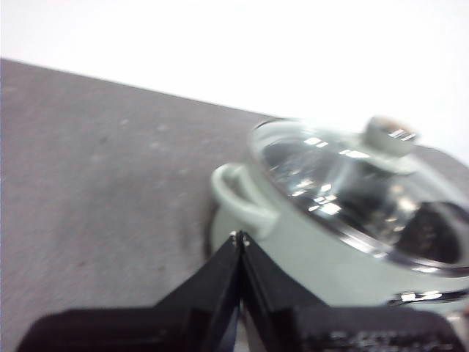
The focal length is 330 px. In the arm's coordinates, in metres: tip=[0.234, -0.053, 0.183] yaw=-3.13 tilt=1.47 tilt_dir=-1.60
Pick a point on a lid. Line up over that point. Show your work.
Lid: pixel (414, 202)
Spot straight below the gripper: below the picture
Offset right in the picture ≈ 0.223 m
Offset up in the picture ≈ 0.218 m
Picture right, in the arm's axes = (cos(yaw), sin(yaw)) = (cos(-3.13), sin(-3.13)) = (-1.000, -0.012)
Picture up, in the arm's axes = (-sin(yaw), cos(yaw)) = (0.012, -1.000)
Move = offset right * picture right + offset up * picture up = 0.223 * (-1.000, -0.012) + 0.218 * (0.012, -1.000) = (-0.220, -0.221) m
New position = tip + move = (0.234, -0.053) + (-0.220, -0.221) = (0.014, -0.274) m
Distance to move = sqrt((-0.220)^2 + (-0.221)^2) = 0.312 m
Lined up before the move (within 0.02 m)? 0.312 >= 0.02, so no
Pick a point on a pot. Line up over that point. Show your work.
Pot: pixel (325, 216)
Spot straight below the gripper: below the picture
Offset right in the picture ≈ 0.072 m
Offset up in the picture ≈ 0.091 m
Picture right, in the arm's axes = (cos(yaw), sin(yaw)) = (cos(-3.13), sin(-3.13)) = (-1.000, -0.012)
Picture up, in the arm's axes = (-sin(yaw), cos(yaw)) = (0.012, -1.000)
Move = offset right * picture right + offset up * picture up = 0.072 * (-1.000, -0.012) + 0.091 * (0.012, -1.000) = (-0.071, -0.092) m
New position = tip + move = (0.234, -0.053) + (-0.071, -0.092) = (0.163, -0.145) m
Distance to move = sqrt((-0.071)^2 + (-0.092)^2) = 0.116 m
Lined up before the move (within 0.02 m)? 0.116 >= 0.02, so no
